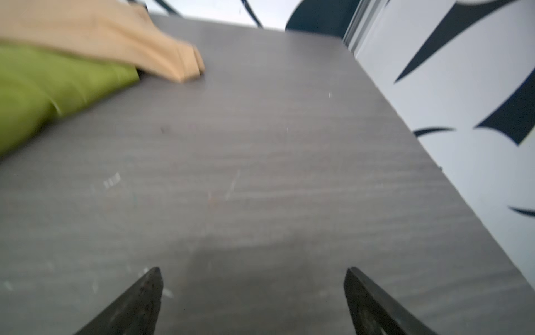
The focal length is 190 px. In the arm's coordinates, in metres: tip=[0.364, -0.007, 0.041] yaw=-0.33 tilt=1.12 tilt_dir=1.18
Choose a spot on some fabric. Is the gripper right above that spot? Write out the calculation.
Fabric: at (51, 84)
Where the gripper would land: (247, 286)
Offset right in the picture ≈ -0.163 m
Offset up in the picture ≈ 0.125 m
Picture right, in the arm's axes = (cos(yaw), sin(yaw)) = (cos(-0.33), sin(-0.33)) = (0.946, -0.324)
Picture up, in the arm's axes = (-sin(yaw), cos(yaw)) = (0.324, 0.946)
Move = offset right × picture right + offset up × picture up = -0.163 × (0.946, -0.324) + 0.125 × (0.324, 0.946) = (-0.114, 0.171) m
Goal = tip + move = (0.364, -0.007) + (-0.114, 0.171) = (0.250, 0.164) m
Length of the move = √((-0.114)² + 0.171²) = 0.206 m
Lined up (within 0.02 m)? 0.206 ≥ 0.02, so no
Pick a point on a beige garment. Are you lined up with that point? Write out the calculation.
Beige garment: at (101, 29)
Where the gripper would land: (247, 286)
Offset right in the picture ≈ -0.155 m
Offset up in the picture ≈ 0.200 m
Picture right, in the arm's axes = (cos(yaw), sin(yaw)) = (cos(-0.33), sin(-0.33)) = (0.946, -0.324)
Picture up, in the arm's axes = (-sin(yaw), cos(yaw)) = (0.324, 0.946)
Move = offset right × picture right + offset up × picture up = -0.155 × (0.946, -0.324) + 0.200 × (0.324, 0.946) = (-0.082, 0.239) m
Goal = tip + move = (0.364, -0.007) + (-0.082, 0.239) = (0.282, 0.232) m
Length of the move = √((-0.082)² + 0.239²) = 0.253 m
Lined up (within 0.02 m)? 0.253 ≥ 0.02, so no
